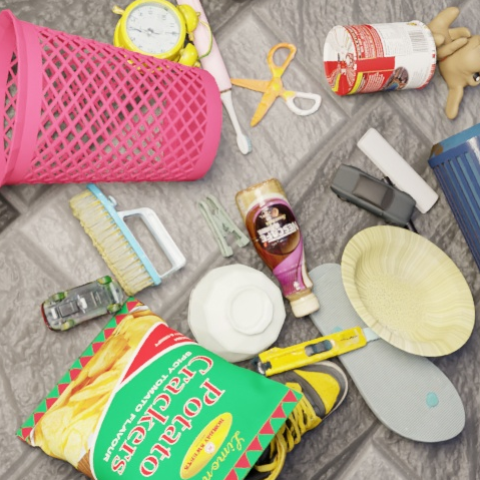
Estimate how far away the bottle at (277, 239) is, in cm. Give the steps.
Edge pixels: (252, 185), (311, 313)
Actual span across the line of sight ≈ 16.9 cm
Span in the image = √((311 - 252)² + (313 - 185)²) = 141 px
Focal length ≈ 920 px
Distance from the camera = focal length · actual span / span in the image = 920 · 16.9 / 141 = 110.3 cm
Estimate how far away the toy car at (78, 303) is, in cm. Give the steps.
Edge pixels: (43, 318), (122, 289)
Actual span across the line of sight ≈ 9.3 cm
Span in the image = √((122 - 43)² + (318 - 289)²) = 84 px
Distance from the camera = focal length · actual span / span in the image = 920 · 9.3 / 84 = 101.9 cm
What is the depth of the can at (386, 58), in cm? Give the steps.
Edge pixels: (323, 62), (437, 54)
Actual span across the line of sight ≈ 14.5 cm
Span in the image = √((437 - 323)² + (62 - 54)²) = 114 px
Distance from the camera = focal length · actual span / span in the image = 920 · 14.5 / 114 = 117.0 cm
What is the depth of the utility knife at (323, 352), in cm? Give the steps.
Edge pixels: (255, 367), (376, 333)
Actual span across the line of sight ≈ 15.0 cm
Span in the image = √((376 - 255)² + (367 - 333)²) = 126 px
Distance from the camera = focal length · actual span / span in the image = 920 · 15.0 / 126 = 109.5 cm
